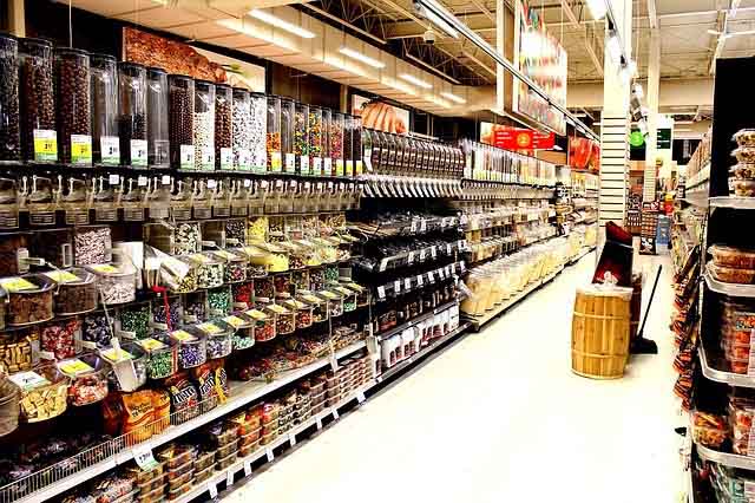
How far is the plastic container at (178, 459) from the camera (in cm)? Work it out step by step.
Edges: (157, 456), (195, 456)
Physical size ≈ 19.4 cm
Size in the image = 195 - 157 = 38 px
Focal length ≈ 640 px
Depth = focal length * physical size / size in the image = 640 * 19.4 / 38 = 326.7 cm
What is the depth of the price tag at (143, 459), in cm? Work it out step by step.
Edges: (139, 445), (149, 470)
Physical size ≈ 12.4 cm
Size in the image = sqrt((149 - 139)^2 + (470 - 445)^2) = 27 px
Depth = focal length * physical size / size in the image = 640 * 12.4 / 27 = 293.9 cm
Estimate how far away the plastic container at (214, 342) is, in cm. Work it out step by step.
Edges: (213, 320), (213, 359)
Physical size ≈ 20.6 cm
Size in the image = 359 - 320 = 39 px
Depth = focal length * physical size / size in the image = 640 * 20.6 / 39 = 338.1 cm
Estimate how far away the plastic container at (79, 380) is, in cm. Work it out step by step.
Edges: (77, 357), (90, 404)
Physical size ≈ 20.3 cm
Size in the image = sqrt((90 - 77)^2 + (404 - 357)^2) = 49 px
Depth = focal length * physical size / size in the image = 640 * 20.3 / 49 = 265.1 cm
